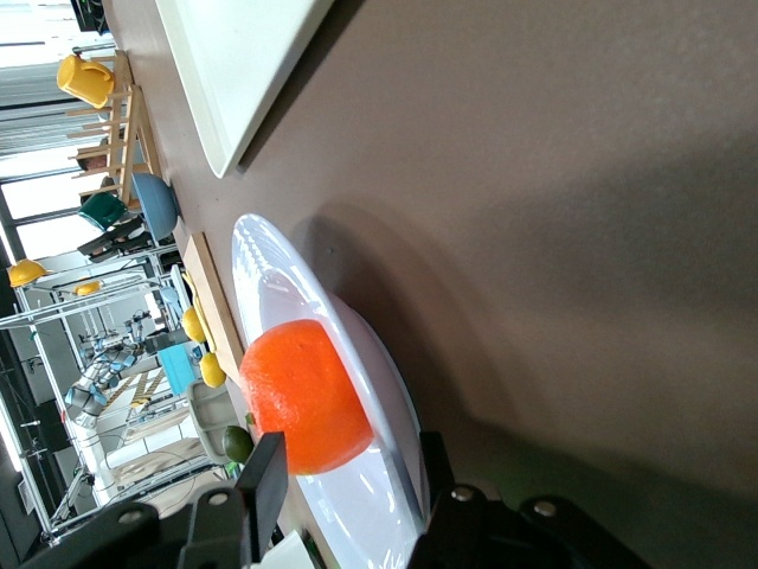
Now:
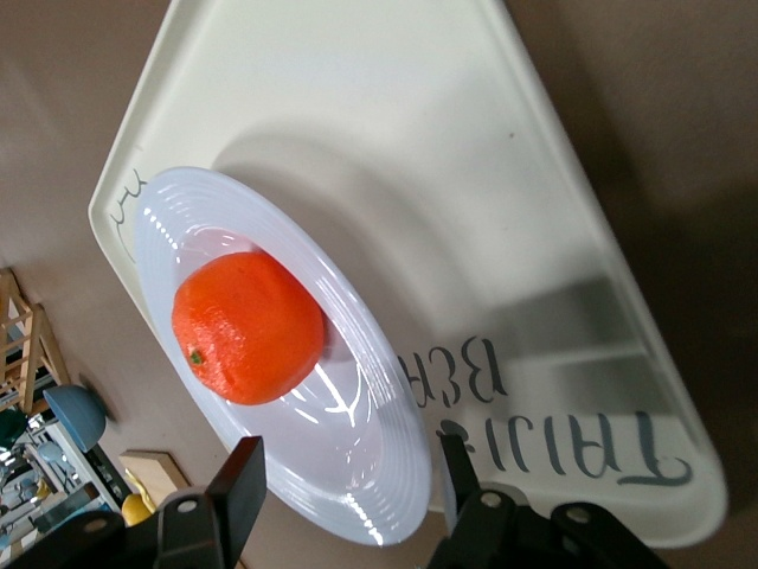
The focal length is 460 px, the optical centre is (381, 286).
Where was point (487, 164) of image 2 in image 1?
out of view
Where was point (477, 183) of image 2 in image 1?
out of view
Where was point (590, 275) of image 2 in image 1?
out of view
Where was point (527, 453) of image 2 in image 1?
out of view
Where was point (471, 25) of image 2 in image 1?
out of view
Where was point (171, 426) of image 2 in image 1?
[198, 185]
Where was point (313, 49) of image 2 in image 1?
out of view
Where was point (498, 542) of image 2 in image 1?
on the gripper
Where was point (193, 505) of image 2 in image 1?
on the gripper
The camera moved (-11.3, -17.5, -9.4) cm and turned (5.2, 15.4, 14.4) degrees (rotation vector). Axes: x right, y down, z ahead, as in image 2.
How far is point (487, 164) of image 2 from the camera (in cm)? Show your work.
Same point in image 1: out of view, so can't triangulate
Depth by eye ≈ 14.8 cm
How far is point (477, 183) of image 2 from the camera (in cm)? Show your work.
Same point in image 1: out of view, so can't triangulate
Depth by eye ≈ 15.3 cm
